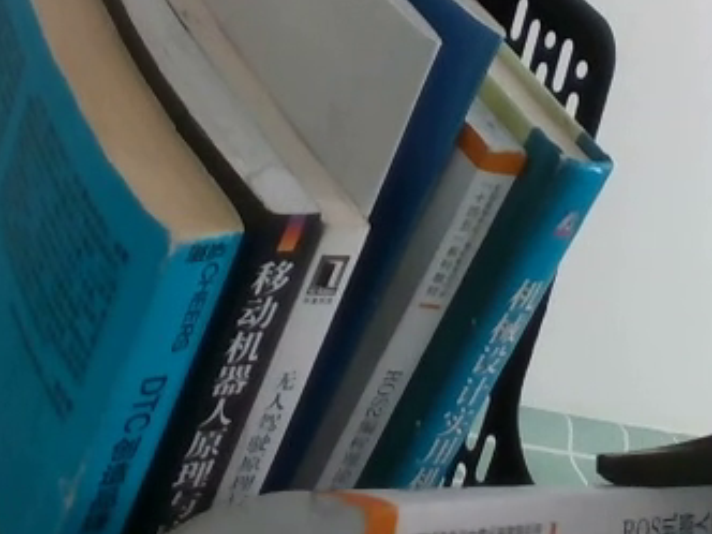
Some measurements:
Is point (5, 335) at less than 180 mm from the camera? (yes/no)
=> no
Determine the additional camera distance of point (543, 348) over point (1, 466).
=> about 441 mm
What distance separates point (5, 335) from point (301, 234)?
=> about 105 mm
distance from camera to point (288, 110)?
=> about 343 mm
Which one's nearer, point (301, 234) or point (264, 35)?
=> point (301, 234)
